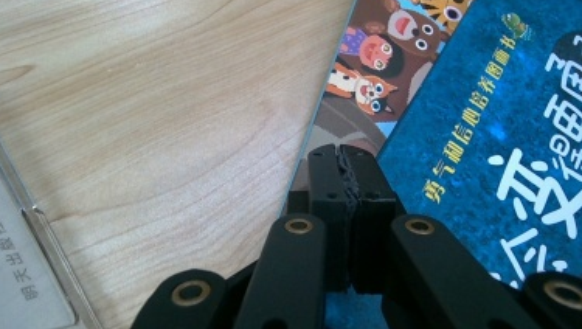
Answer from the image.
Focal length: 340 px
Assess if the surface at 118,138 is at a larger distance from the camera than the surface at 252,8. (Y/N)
N

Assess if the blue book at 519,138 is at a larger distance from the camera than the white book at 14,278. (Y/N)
Y

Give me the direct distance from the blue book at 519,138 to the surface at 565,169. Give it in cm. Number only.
2.2

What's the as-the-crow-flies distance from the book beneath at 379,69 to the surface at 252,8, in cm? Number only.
7.0

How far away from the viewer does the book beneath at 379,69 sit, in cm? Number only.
13.8

